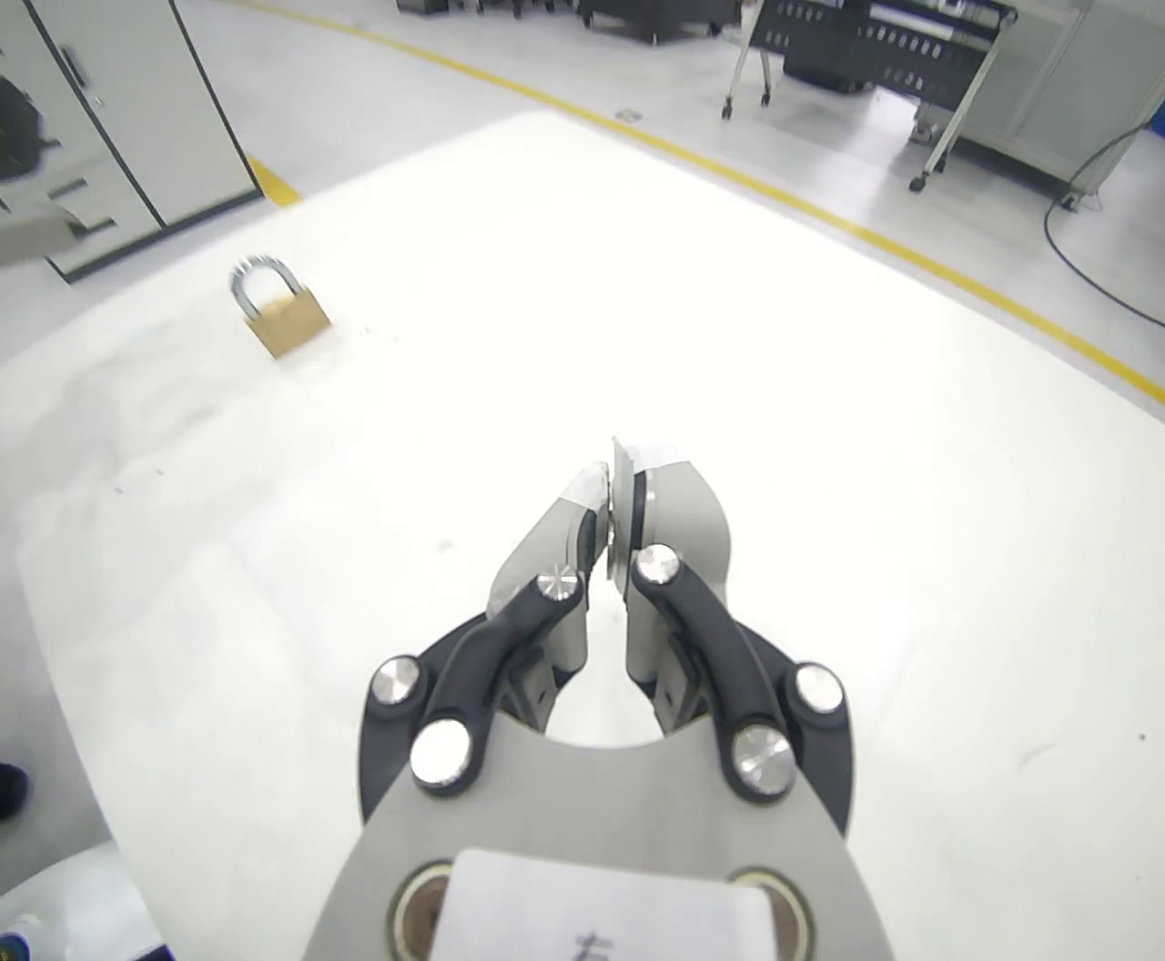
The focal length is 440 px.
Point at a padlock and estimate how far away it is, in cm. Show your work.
Position in the image: (285, 325)
Edges: (246, 257), (303, 343)
Apparent size = √((303 − 246)² + (343 − 257)²) = 103 px
Real size ≈ 6.2 cm
Distance from the camera = focal length × real size ÷ apparent size = 440 × 6.2 ÷ 103 = 26.5 cm
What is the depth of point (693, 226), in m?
0.384
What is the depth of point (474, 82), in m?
2.551
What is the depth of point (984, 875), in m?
0.154
